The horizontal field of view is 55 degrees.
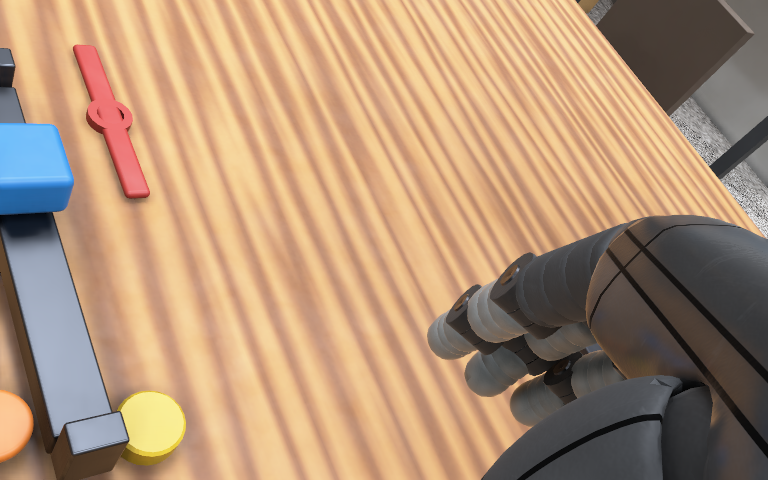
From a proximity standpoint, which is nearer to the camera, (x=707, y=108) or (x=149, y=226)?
(x=149, y=226)

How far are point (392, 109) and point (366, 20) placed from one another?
0.161 meters

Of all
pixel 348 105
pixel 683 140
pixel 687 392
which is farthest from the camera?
pixel 683 140

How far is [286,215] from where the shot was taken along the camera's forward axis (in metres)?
0.641

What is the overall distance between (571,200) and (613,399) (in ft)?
2.755

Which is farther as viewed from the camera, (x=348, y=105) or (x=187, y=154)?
(x=348, y=105)

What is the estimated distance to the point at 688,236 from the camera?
0.098m

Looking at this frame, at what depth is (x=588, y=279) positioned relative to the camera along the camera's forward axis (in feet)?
0.406

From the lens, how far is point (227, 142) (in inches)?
26.04

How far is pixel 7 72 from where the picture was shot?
53.8 centimetres

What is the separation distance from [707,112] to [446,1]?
2873mm

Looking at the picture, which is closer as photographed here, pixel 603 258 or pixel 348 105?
pixel 603 258

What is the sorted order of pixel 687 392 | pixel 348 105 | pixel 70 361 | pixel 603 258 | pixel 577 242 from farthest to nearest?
1. pixel 348 105
2. pixel 70 361
3. pixel 577 242
4. pixel 603 258
5. pixel 687 392

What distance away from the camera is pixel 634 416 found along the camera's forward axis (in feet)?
0.243

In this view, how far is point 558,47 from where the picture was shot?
1153mm

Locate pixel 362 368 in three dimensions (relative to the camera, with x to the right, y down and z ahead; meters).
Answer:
(-0.017, 0.102, 0.580)

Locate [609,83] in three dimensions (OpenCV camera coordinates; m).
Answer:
(0.359, -0.249, 1.164)

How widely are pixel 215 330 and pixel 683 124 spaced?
319.8 centimetres

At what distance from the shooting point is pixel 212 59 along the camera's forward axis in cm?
72.3

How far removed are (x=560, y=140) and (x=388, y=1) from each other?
294mm

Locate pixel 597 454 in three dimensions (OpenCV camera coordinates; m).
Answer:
(0.022, 0.022, 0.074)

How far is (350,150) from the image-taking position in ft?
2.430

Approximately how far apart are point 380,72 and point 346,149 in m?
0.162
